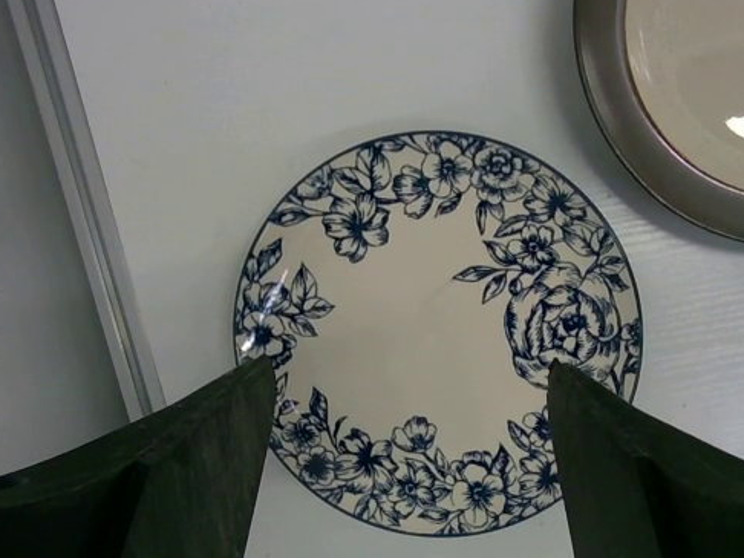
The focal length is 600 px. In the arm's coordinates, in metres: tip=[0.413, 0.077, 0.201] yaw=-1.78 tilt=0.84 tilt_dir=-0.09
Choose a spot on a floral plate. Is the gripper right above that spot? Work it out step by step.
Floral plate: at (412, 345)
Where the gripper would land: (468, 321)
Gap right in the image ≈ -0.032 m
Gap up in the image ≈ -0.014 m
Image right, in the arm's axes = (cos(yaw), sin(yaw)) = (cos(-1.78), sin(-1.78)) = (-0.208, -0.978)
Image up, in the arm's axes = (-sin(yaw), cos(yaw)) = (0.978, -0.208)
Move = gap right × image right + gap up × image up = -0.032 × (-0.208, -0.978) + (-0.014) × (0.978, -0.208) = (-0.007, 0.034) m
Target = tip + move = (0.413, 0.077) + (-0.007, 0.034) = (0.406, 0.111) m
Length of the move = √((-0.007)² + 0.034²) = 0.035 m
Lined up (within 0.02 m)? 0.035 ≥ 0.02, so no
